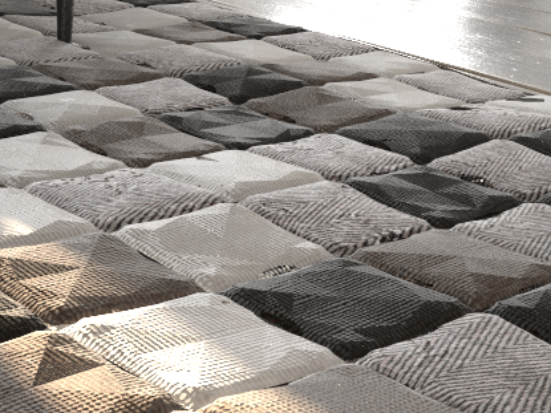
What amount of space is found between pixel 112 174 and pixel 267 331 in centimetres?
27

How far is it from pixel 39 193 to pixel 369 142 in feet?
0.99

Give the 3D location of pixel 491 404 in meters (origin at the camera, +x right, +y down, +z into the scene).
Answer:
(0.10, 0.09, 0.55)

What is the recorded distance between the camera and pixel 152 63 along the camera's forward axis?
1.19 m

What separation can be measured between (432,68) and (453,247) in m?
0.56

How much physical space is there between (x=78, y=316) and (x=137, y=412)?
109 mm

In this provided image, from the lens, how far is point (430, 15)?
1.71 metres

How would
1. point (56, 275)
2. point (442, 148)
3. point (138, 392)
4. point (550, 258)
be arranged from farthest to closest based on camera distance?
point (442, 148) → point (550, 258) → point (56, 275) → point (138, 392)

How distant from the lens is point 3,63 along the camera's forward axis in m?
1.15

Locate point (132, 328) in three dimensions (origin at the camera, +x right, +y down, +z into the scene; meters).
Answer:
(-0.07, 0.06, 0.60)

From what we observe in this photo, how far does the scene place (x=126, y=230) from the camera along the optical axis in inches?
29.0

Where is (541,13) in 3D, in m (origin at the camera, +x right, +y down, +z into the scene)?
(0.41, -0.30, 1.81)

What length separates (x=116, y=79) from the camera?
1126 millimetres

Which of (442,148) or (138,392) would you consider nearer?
(138,392)

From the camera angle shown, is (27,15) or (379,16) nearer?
(27,15)

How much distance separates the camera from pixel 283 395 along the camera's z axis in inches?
21.5

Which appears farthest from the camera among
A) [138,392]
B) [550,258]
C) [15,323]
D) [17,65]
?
[17,65]

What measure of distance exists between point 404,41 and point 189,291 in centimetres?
89

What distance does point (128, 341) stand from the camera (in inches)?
23.1

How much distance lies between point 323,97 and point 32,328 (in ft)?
1.83

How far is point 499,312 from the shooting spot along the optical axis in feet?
2.15

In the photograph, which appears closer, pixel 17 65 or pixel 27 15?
pixel 17 65

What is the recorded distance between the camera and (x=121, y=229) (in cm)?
74
